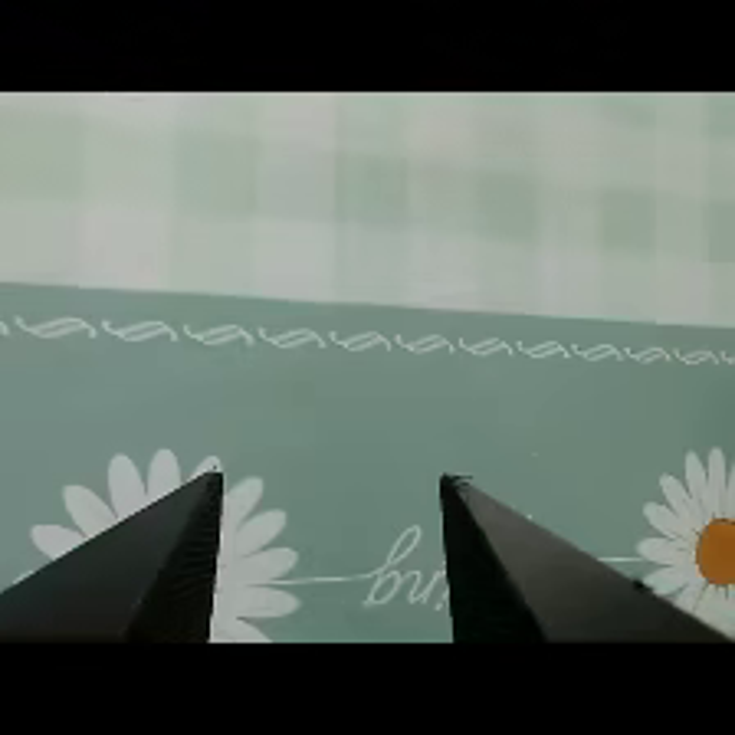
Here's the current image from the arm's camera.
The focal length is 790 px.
Find which of pixel [264, 559] and pixel [523, 162] lies farther from the camera.
Answer:
pixel [523, 162]
depth from camera for pixel [90, 326]
Answer:
336 mm
depth of pixel [126, 428]
Answer:
337 mm
